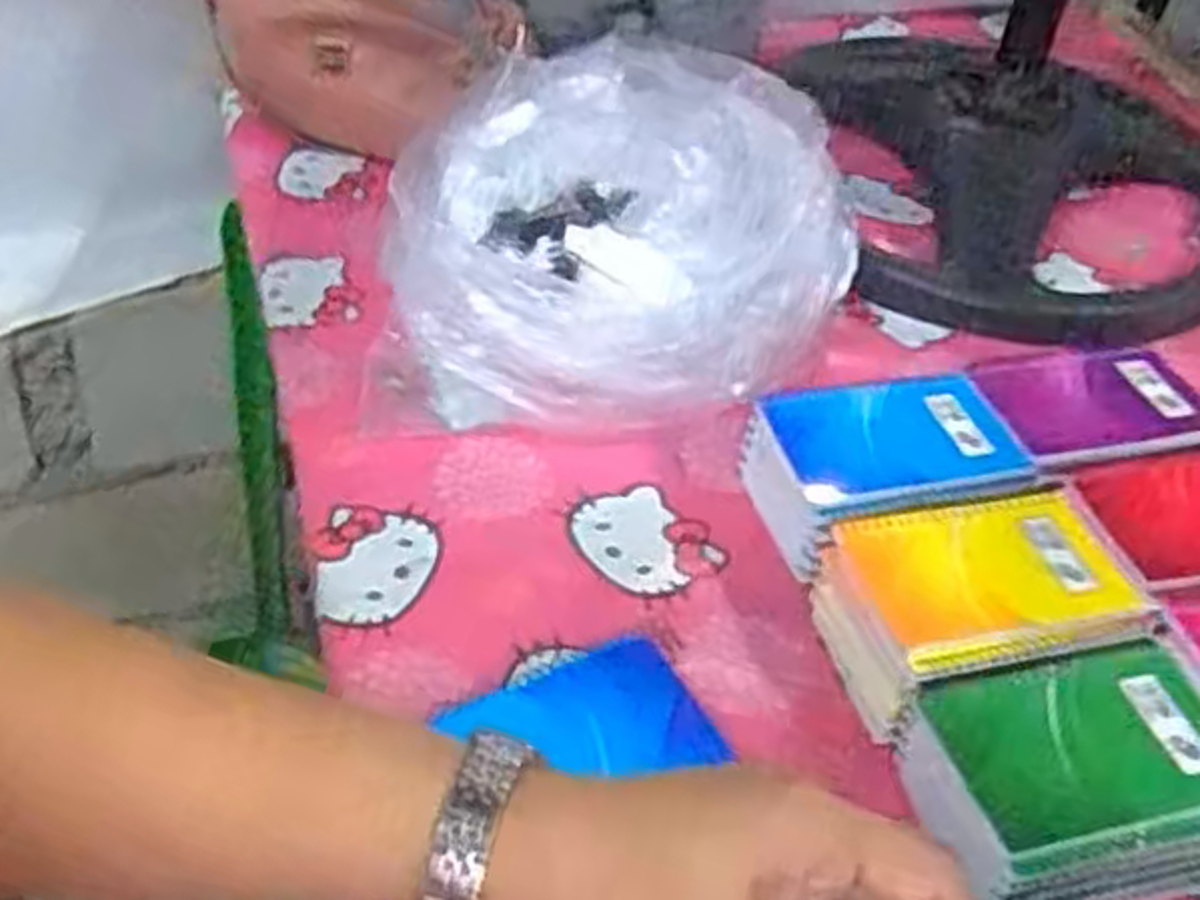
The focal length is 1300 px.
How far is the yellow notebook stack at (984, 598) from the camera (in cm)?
64.3
